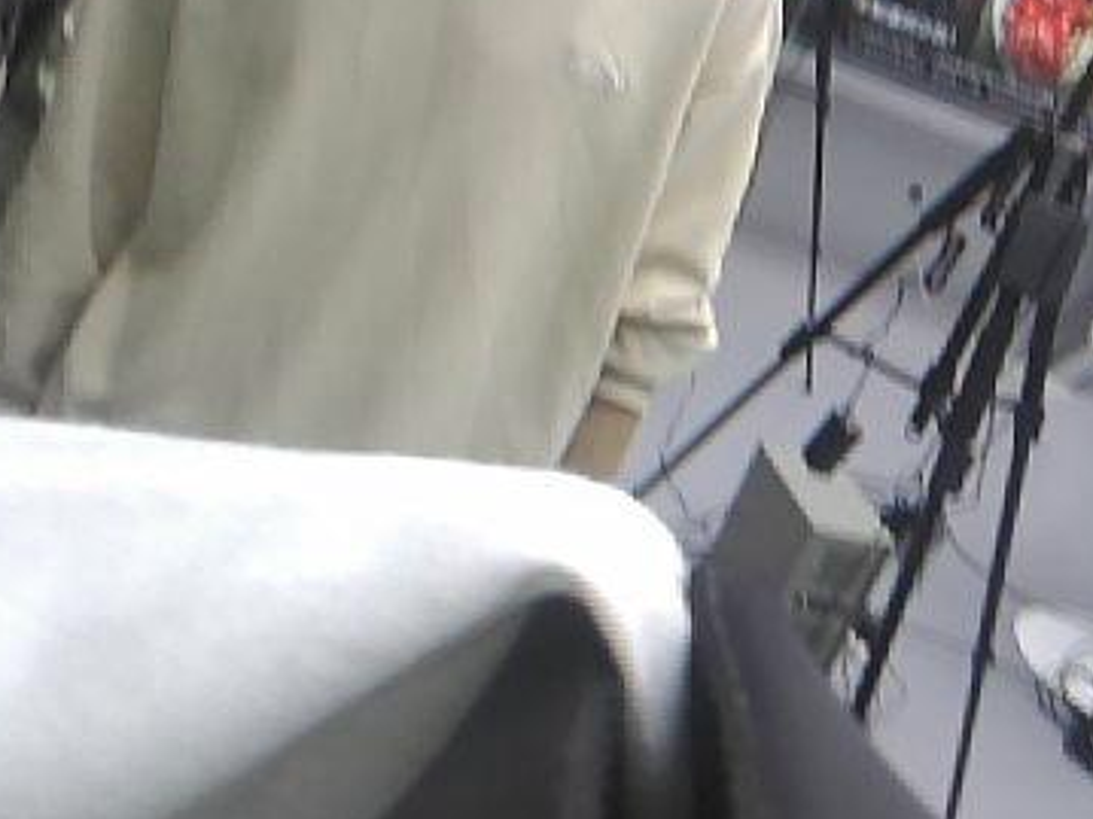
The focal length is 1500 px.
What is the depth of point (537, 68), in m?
0.88
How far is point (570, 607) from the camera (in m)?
0.11
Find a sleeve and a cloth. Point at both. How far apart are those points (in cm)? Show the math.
Sleeve: pixel (665, 330), depth ≈ 99.7 cm
Cloth: pixel (388, 172), depth ≈ 88.6 cm
Gap in the image plane ≈ 19.2 cm
Depth gap = 99.7 − 88.6 = 11.1 cm
Straight-line distance = √(gap in the image plane² + depth gap²) = √(19.2² + 11.1²) = 22.2 cm
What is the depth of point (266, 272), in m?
0.90
